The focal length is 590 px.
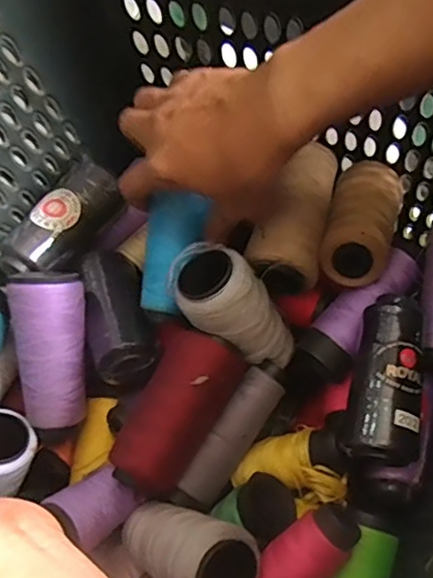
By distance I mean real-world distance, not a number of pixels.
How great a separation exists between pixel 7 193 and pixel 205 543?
296 millimetres

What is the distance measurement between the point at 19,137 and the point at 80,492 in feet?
0.85

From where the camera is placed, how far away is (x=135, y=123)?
40.2 cm

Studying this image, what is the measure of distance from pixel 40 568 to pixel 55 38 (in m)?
0.38

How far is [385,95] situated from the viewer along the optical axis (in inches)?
11.75

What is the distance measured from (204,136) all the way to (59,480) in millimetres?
276

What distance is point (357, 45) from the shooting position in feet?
0.94

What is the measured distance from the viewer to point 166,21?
17.35 inches

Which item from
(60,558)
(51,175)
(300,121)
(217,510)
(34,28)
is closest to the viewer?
(60,558)

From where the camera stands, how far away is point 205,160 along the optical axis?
0.36m

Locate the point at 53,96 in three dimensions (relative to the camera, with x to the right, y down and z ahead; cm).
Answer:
(-12.0, -14.2, 47.7)

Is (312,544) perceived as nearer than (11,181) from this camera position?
Yes

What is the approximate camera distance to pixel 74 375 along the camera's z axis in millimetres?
429

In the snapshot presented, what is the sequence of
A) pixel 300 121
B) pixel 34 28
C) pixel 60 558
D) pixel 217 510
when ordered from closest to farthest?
pixel 60 558 < pixel 300 121 < pixel 217 510 < pixel 34 28

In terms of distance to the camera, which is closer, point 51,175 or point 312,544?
point 312,544

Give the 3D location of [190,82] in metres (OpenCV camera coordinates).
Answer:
(-0.014, -0.123, 0.376)

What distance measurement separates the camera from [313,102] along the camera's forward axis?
309 millimetres

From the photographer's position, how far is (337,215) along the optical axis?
1.417ft

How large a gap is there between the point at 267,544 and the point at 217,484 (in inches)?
2.36

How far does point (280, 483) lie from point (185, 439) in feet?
0.25

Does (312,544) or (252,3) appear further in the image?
(252,3)

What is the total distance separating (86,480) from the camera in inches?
15.66

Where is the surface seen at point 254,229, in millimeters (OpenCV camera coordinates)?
(28, -42, 426)
